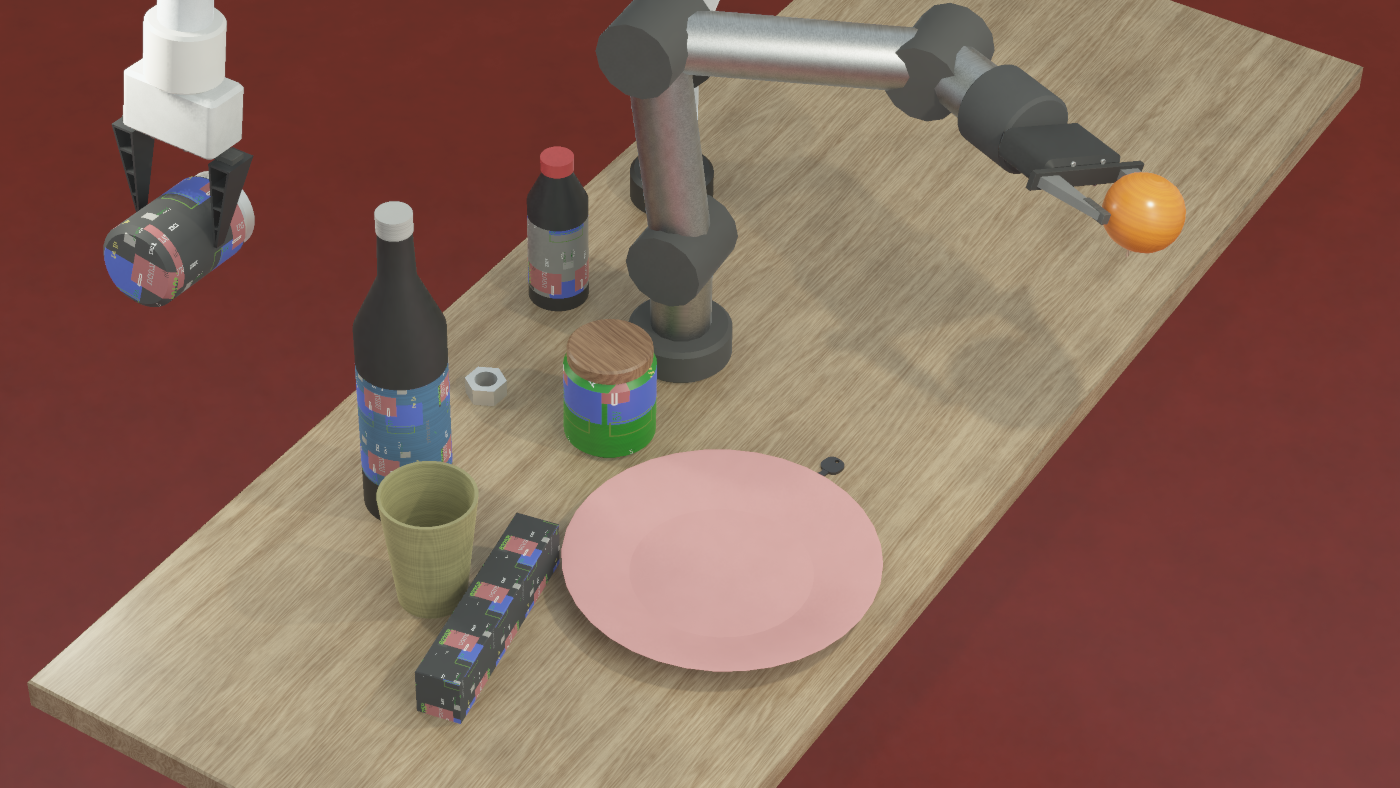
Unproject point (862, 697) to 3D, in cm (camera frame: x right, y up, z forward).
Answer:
(17.5, -32.7, 336.3)

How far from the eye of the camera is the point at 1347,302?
153.44 inches

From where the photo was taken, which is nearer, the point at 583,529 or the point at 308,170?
the point at 583,529

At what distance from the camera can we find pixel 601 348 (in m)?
2.65

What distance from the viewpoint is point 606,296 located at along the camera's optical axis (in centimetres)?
285.6

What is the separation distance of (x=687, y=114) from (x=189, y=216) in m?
0.45

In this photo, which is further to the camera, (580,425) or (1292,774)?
(1292,774)

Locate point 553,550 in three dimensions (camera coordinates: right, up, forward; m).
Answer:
(-0.120, -0.128, 2.561)

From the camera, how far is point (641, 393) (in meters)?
2.65

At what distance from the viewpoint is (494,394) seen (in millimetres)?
2728

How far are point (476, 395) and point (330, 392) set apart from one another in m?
1.03

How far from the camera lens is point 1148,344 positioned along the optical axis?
3.83 metres

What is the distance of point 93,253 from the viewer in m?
3.92

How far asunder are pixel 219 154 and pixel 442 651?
496 mm

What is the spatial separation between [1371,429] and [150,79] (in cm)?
170.0

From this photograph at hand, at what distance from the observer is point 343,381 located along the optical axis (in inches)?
147.35

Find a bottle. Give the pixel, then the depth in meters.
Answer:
(400, 361), 2.499 meters

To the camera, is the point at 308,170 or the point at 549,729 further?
the point at 308,170
